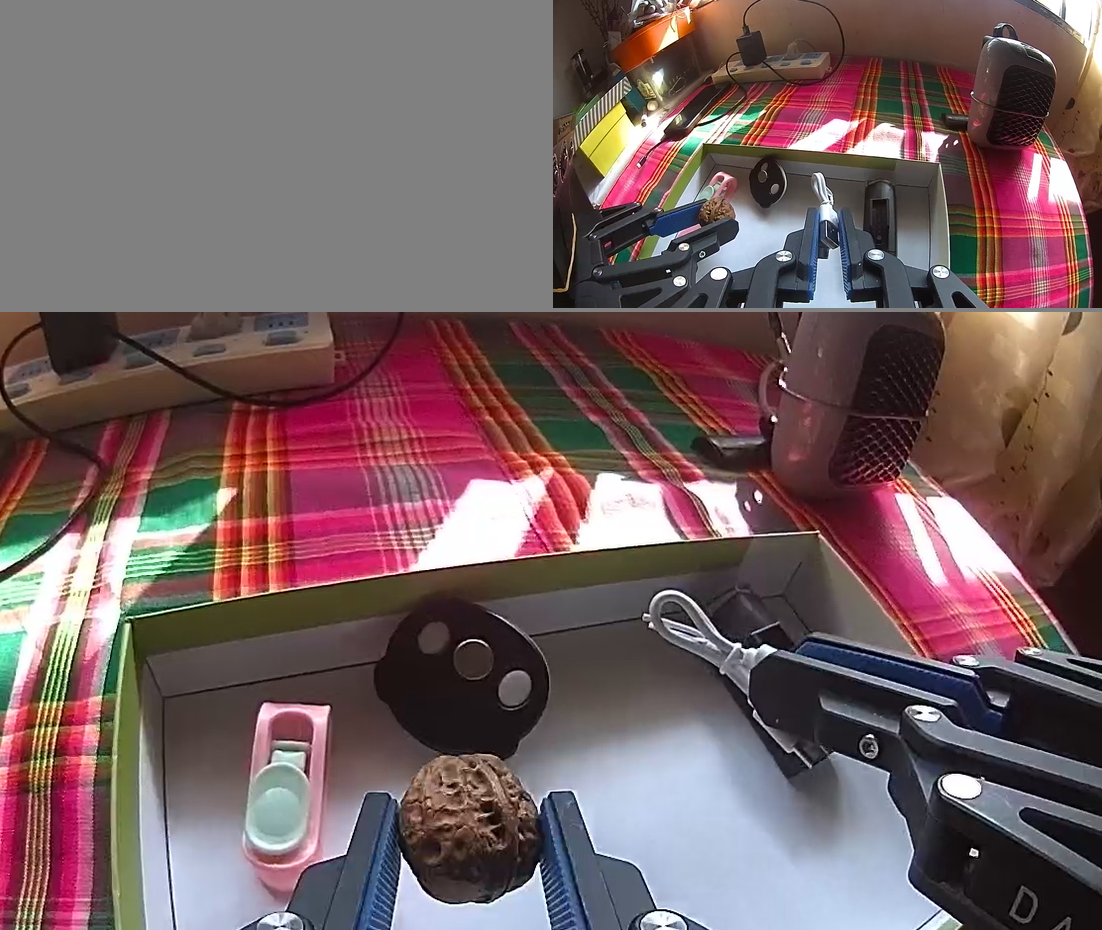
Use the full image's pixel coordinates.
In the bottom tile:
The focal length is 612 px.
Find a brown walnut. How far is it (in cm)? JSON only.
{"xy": [467, 838], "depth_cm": 10.4}
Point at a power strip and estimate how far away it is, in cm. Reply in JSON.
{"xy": [150, 365], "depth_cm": 27.4}
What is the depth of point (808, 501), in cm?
29.0
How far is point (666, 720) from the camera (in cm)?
18.3
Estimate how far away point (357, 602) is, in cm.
16.5
